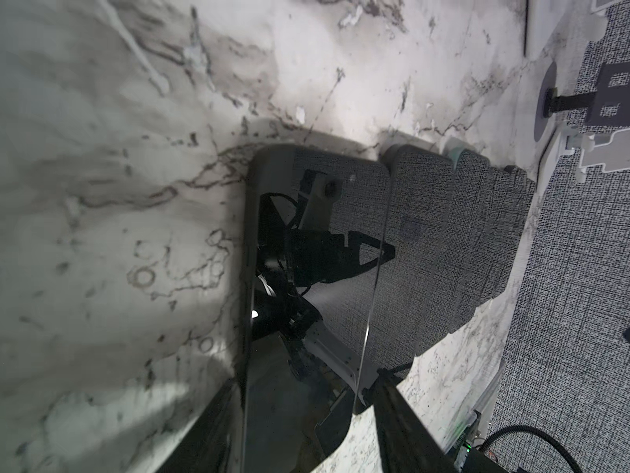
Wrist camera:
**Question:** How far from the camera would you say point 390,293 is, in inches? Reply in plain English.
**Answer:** Point 390,293 lies at roughly 5.8 in from the camera.

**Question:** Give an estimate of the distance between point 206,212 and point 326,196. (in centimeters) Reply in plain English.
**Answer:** The distance separating point 206,212 and point 326,196 is roughly 4.2 cm.

